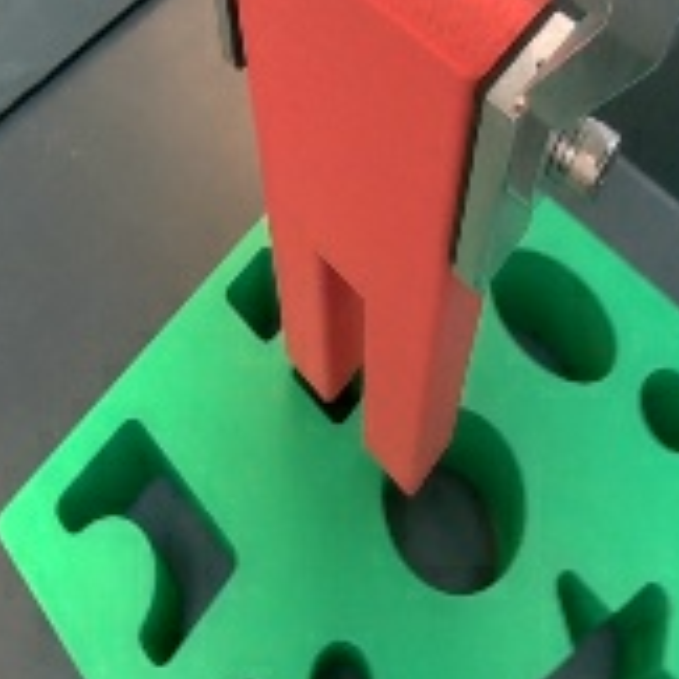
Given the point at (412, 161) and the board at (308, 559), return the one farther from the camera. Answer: board at (308, 559)
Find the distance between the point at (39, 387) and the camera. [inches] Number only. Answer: 12.2
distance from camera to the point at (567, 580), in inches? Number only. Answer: 9.5
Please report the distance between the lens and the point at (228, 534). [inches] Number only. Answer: 9.4
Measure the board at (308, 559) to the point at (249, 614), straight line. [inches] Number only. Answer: 0.9
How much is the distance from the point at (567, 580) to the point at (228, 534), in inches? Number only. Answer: 4.8
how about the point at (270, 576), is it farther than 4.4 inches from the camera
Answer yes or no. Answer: yes
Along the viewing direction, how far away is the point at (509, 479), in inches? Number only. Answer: 10.2
